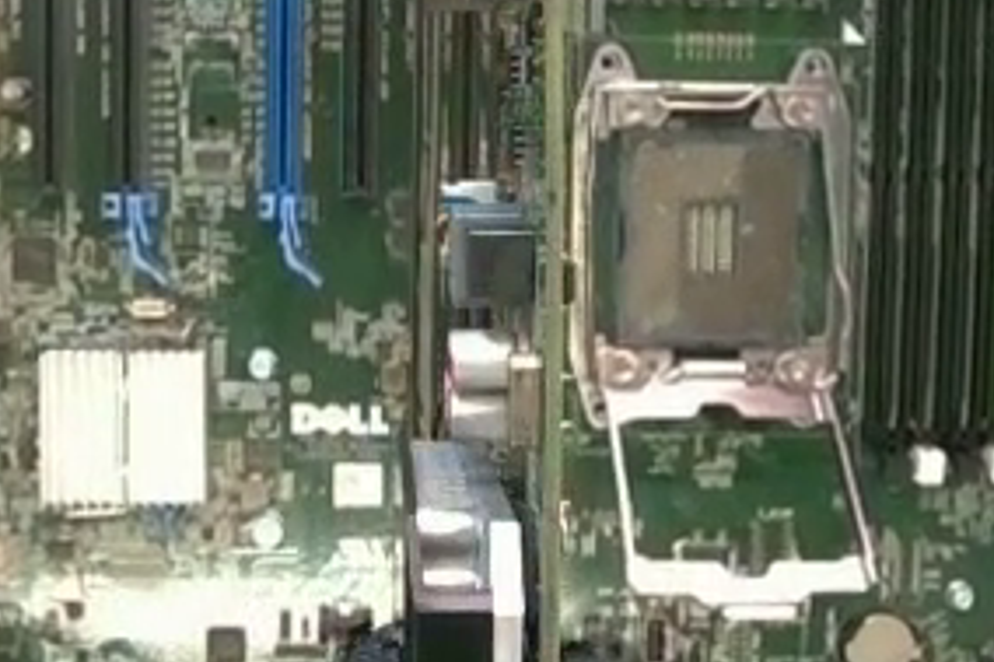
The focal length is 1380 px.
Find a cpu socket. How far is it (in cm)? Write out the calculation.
Pixel: (708, 180)
Edges: (709, 406), (714, 80)
Span in the image = √((714 − 709)² + (406 − 80)²) = 326 px
Actual span ≈ 8.8 cm
Depth = focal length × actual span ÷ span in the image = 1380 × 8.8 ÷ 326 = 37.3 cm
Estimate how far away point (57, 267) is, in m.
0.369
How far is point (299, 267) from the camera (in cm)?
35.5
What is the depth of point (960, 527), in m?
0.384
